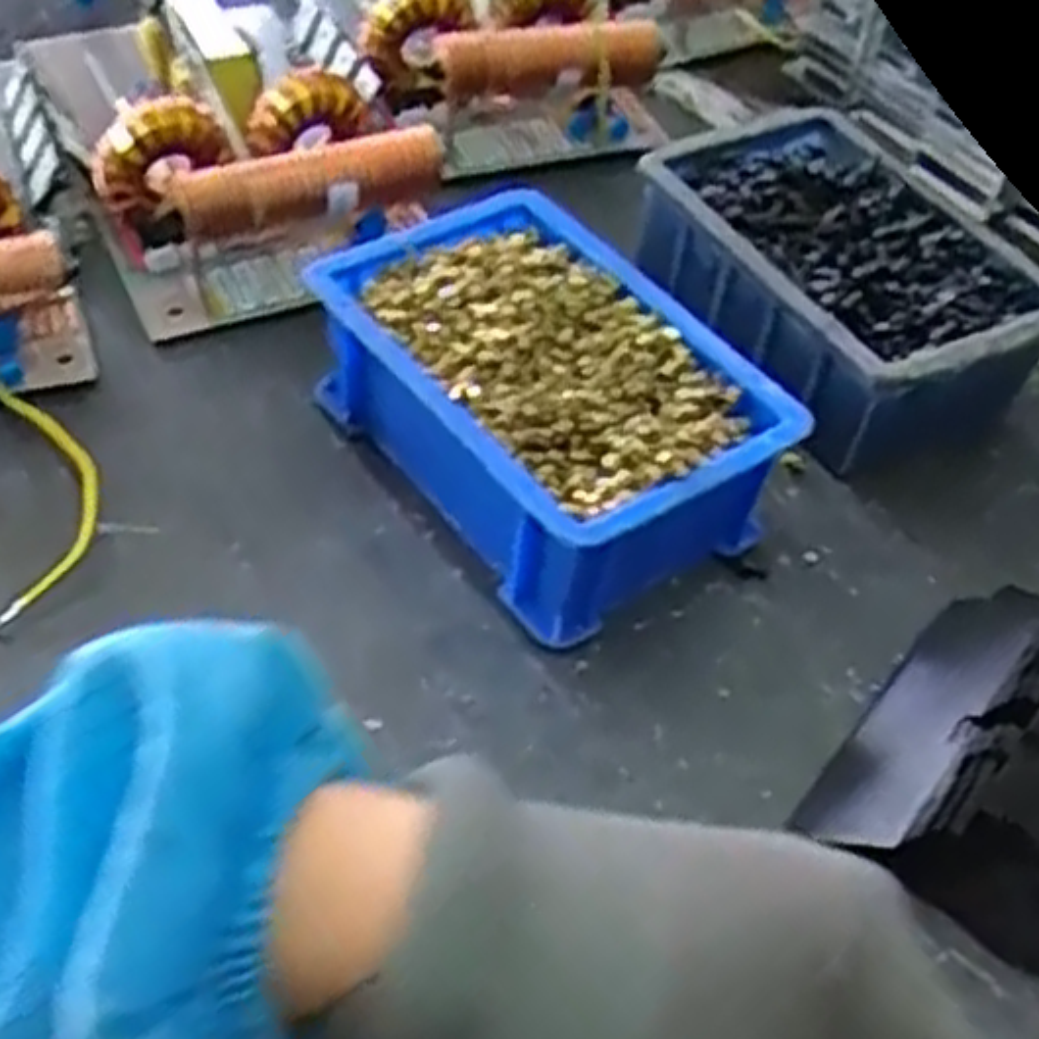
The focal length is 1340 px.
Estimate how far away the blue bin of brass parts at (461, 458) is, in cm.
45.1
